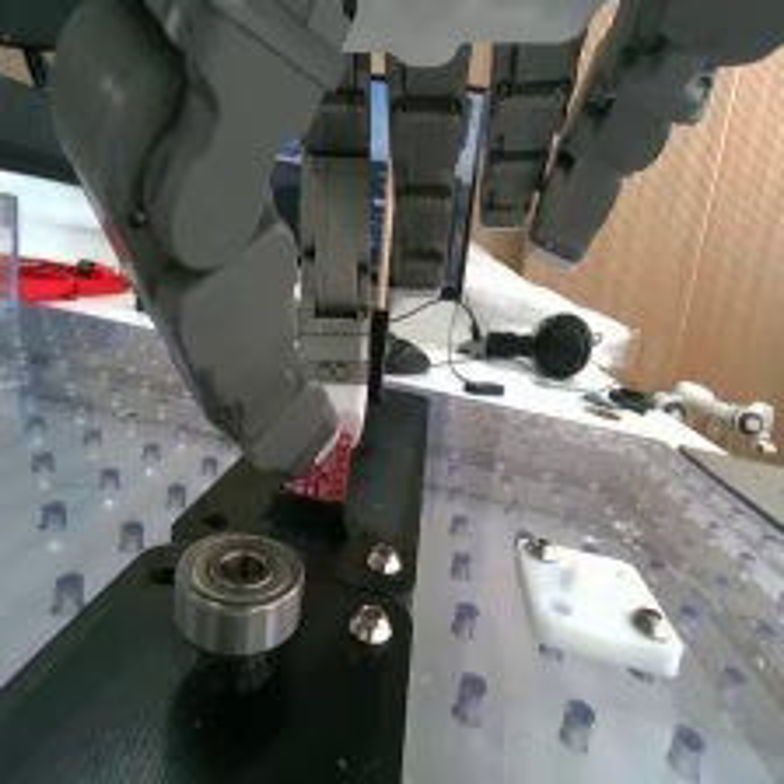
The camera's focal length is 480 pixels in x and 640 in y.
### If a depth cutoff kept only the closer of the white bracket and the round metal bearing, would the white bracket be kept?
No

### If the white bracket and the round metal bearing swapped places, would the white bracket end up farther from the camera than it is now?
No

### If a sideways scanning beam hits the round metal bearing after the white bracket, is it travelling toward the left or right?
Left

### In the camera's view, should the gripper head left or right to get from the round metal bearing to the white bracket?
Right

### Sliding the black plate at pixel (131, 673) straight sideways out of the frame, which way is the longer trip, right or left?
Right

